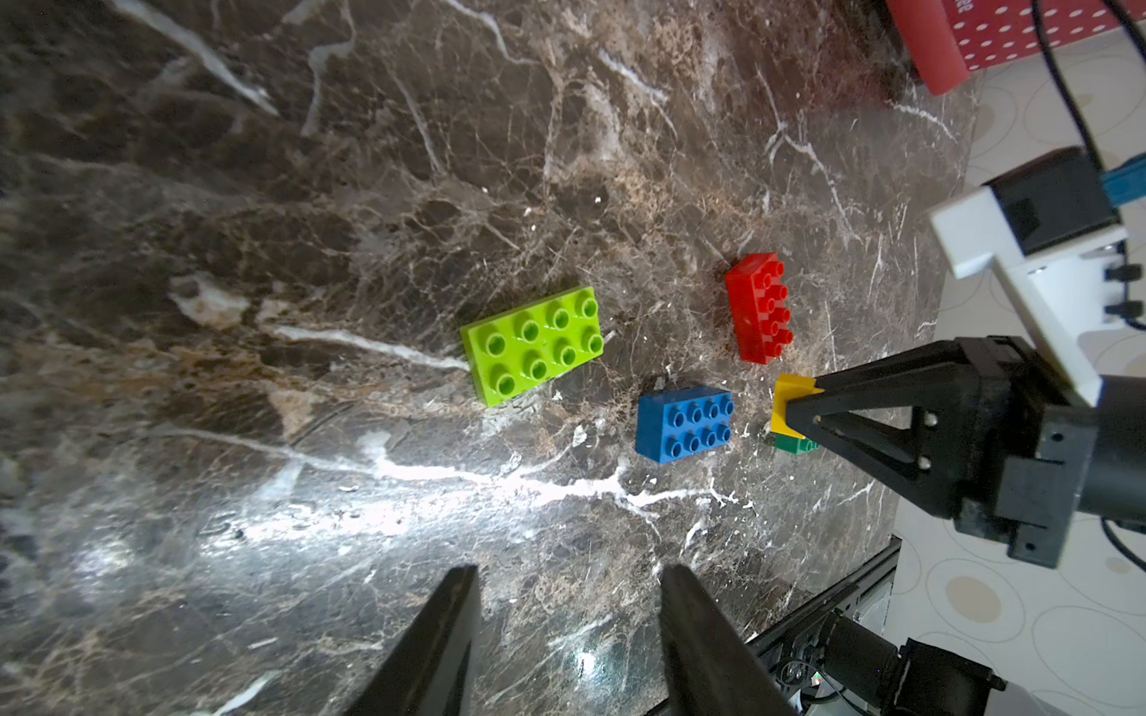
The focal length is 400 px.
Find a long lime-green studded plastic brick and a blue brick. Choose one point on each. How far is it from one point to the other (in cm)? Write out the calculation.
Long lime-green studded plastic brick: at (535, 341), depth ≈ 16.7 cm
Blue brick: at (682, 421), depth ≈ 21.9 cm
Gap across the image ≈ 8.6 cm
Depth gap = 21.9 − 16.7 = 5.2 cm
Straight-line distance = √(gap across the image² + depth gap²) = √(8.6² + 5.2²) = 10.0 cm
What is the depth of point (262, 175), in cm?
11.8
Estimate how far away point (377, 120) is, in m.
0.133
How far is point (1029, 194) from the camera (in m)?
0.155
